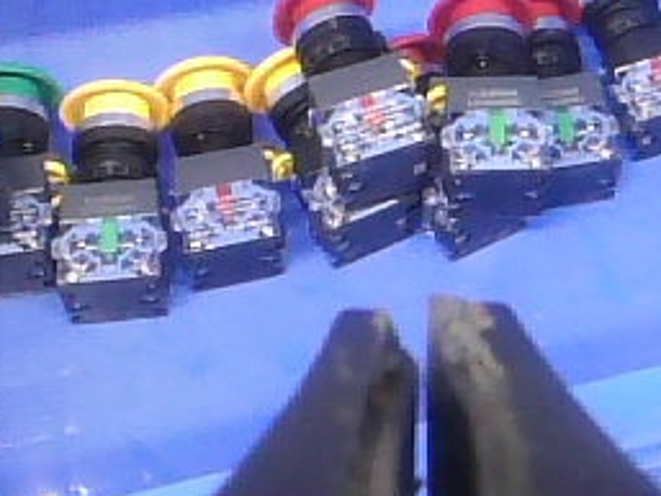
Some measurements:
How far into the scene is the spot at pixel (582,422), counting from the camera? Give it in centimetres. Return JSON.

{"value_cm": 10}

What's the camera depth reading for the spot at pixel (489,199)? Give it in centimetres. Return JSON.

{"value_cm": 41}

How far are the spot at pixel (240,11) and the spot at pixel (618,32) from each other? Give it in centimetres. Return JSON.

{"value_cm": 15}

